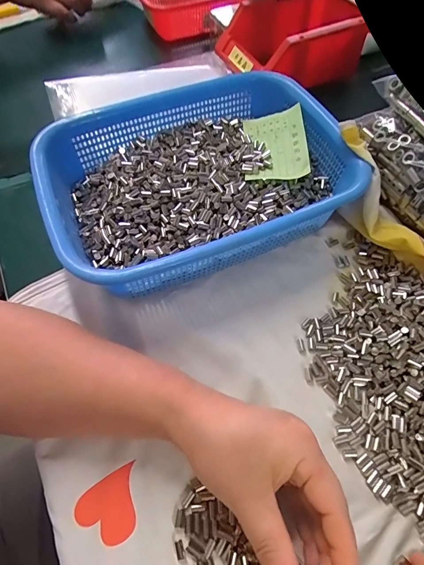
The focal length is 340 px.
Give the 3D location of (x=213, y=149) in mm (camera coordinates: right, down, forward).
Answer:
(1, -143, 365)

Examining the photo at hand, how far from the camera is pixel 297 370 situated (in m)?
0.29

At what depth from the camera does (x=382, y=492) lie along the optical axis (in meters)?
0.24

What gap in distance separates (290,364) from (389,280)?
0.13m

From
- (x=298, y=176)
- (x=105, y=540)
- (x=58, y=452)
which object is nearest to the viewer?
(x=105, y=540)

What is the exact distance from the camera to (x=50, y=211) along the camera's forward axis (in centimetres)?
28.8

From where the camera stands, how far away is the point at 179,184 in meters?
0.33

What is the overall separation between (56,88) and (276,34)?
30.8cm

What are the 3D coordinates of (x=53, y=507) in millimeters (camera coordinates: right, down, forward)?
(-112, 159, 239)

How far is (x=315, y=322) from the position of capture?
0.31 m

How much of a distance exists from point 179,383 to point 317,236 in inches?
8.59

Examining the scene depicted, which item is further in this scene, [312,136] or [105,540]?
[312,136]

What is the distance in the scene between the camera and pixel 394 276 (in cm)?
32.2

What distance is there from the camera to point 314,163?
0.36 m

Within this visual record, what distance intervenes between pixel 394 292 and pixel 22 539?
1.449 ft

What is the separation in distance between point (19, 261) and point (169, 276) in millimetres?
170

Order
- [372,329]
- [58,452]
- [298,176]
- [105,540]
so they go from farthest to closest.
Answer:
[298,176], [372,329], [58,452], [105,540]

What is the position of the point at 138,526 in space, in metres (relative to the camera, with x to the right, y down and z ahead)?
(-0.050, 0.168, 0.233)

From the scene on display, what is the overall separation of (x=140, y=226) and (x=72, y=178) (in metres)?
0.10

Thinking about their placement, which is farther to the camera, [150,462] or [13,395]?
[150,462]

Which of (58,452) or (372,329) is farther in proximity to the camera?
(372,329)

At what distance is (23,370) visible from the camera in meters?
0.23

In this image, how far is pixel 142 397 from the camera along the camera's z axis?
0.22 meters
